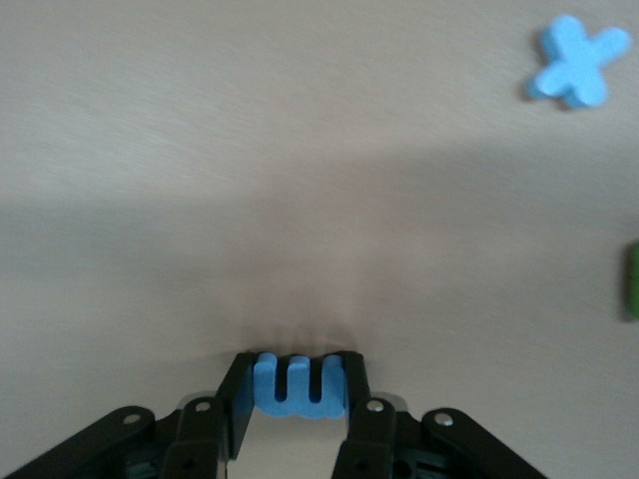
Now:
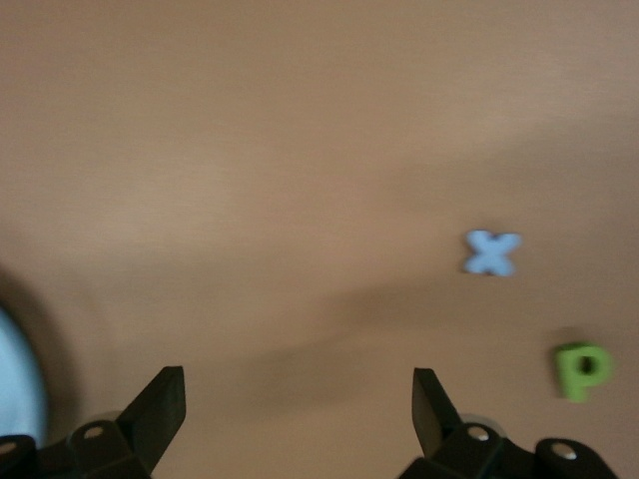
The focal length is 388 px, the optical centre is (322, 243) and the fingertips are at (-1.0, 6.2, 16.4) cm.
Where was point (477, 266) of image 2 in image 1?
[552, 83]
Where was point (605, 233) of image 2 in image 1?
out of view
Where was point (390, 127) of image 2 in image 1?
out of view
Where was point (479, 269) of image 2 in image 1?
[554, 90]
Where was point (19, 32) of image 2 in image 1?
out of view
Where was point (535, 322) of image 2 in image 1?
[618, 196]
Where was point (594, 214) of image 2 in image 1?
out of view
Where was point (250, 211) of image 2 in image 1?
out of view
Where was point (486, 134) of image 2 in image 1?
out of view
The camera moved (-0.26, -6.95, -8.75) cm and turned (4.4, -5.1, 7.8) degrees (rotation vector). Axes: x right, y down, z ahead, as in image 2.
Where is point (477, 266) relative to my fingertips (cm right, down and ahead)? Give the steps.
In image 1: (552, 83)
Lens distortion: small
With the camera's turn undone = (552, 83) rotated by (-4.4, 5.1, -7.8) degrees = (570, 77)
Disparity in y = 77 - 266 = -189 px
Pixels from centre = 77 - 243 = -166 px
Depth = (focal length * move down - pixels from centre * move ahead) / disparity = (388 * (-6.95) - (-166) * (-8.75)) / (-189) = (-2696.6 - 1452.5) / (-189) = -4149.1 / (-189) = 22.0 cm
Right of the camera = (x - centre x) * depth / focal length = (477 - 322) * 22.0 / 388 = 8.8 cm
Down from the camera = (y - centre y) * depth / focal length = (266 - 243) * 22.0 / 388 = 1.3 cm
Offset = (right, down, depth) - fingertips = (8.8, 1.3, 22.0) - (-1.0, 6.2, 16.4) = (9.8, -4.9, 5.6) cm
Would the fingertips close on that exact spot? no
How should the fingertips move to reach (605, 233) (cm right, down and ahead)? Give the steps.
In image 1: out of view, so can't triangulate
Estimated depth ≈ 21.1 cm
Right of the camera ≈ 15.6 cm
Down from the camera ≈ -0.6 cm
Offset = (right, down, depth) - fingertips = (15.6, -0.6, 21.1) - (-1.0, 6.2, 16.4) = (16.6, -6.8, 4.7) cm
Would the fingertips close on that exact spot? no
